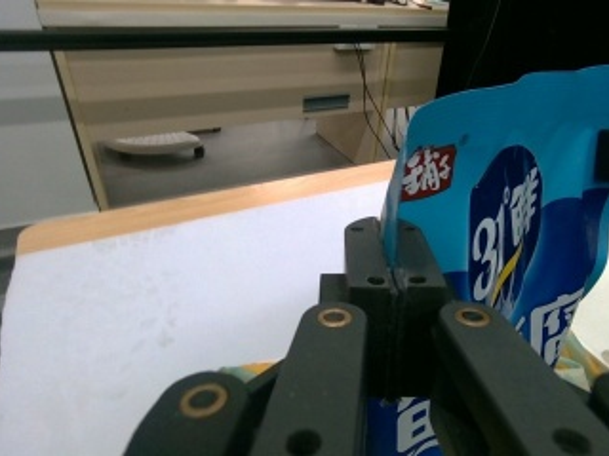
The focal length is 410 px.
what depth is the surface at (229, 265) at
approx. 45 cm

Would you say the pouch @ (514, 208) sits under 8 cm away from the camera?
no

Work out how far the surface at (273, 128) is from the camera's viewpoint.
approx. 241 cm

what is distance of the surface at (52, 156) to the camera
approx. 135 cm

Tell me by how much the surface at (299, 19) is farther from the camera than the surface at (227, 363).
approx. 107 cm

